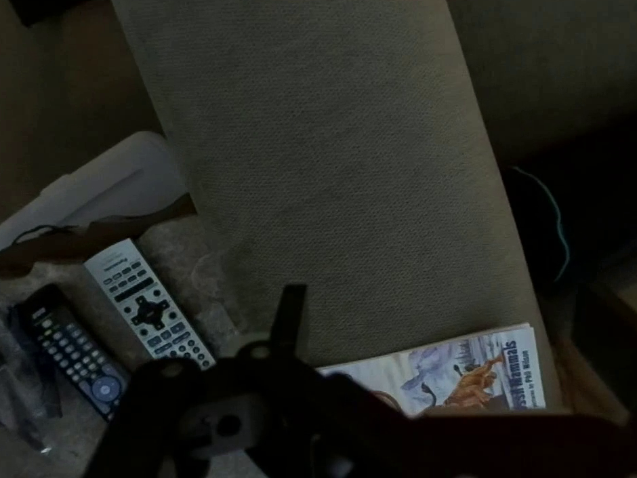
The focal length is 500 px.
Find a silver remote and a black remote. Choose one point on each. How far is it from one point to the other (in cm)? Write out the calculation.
Silver remote: pixel (122, 273), depth ≈ 47.7 cm
Black remote: pixel (66, 341), depth ≈ 47.9 cm
Offset in the image plane ≈ 8.6 cm
Depth offset = 47.9 - 47.7 = 0.2 cm
Straight-line distance = √(offset in the image plane² + depth offset²) = √(8.6² + 0.2²) = 8.6 cm
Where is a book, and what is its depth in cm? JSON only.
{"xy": [472, 371], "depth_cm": 40.5}
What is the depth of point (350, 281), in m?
0.39
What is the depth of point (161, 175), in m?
0.87
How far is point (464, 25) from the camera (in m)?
0.64
